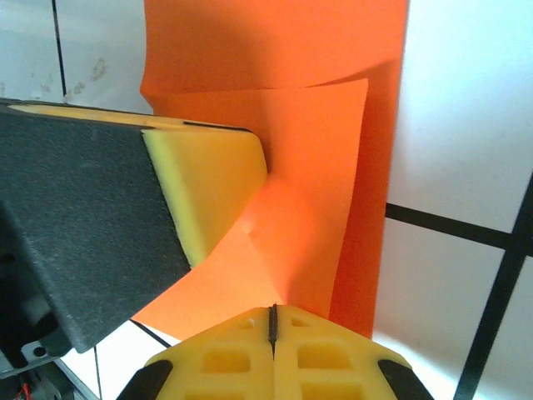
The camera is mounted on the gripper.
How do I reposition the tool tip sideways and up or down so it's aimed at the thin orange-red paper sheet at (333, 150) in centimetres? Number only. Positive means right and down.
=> [1.7, -4.5]
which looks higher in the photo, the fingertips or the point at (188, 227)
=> the point at (188, 227)
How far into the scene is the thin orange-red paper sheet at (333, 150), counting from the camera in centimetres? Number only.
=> 9.1
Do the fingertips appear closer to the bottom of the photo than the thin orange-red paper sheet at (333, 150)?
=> yes
